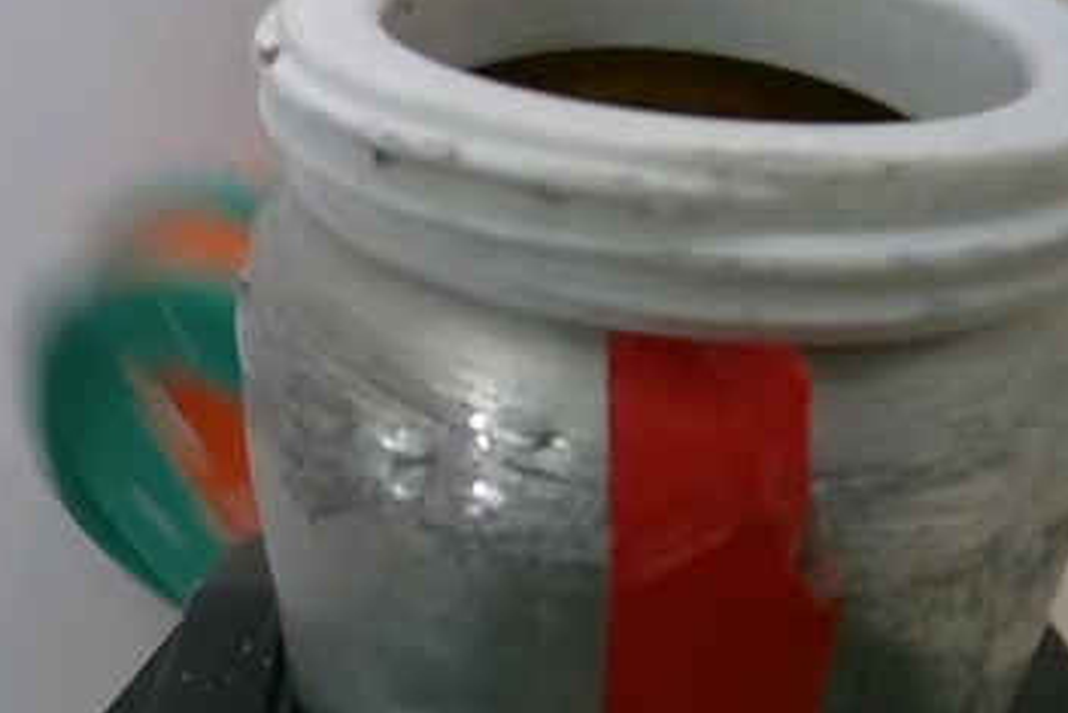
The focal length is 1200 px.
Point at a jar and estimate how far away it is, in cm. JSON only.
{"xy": [693, 632], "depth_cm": 5.5}
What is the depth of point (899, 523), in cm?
5.5
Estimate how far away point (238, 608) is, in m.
0.073
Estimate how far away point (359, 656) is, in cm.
6.1
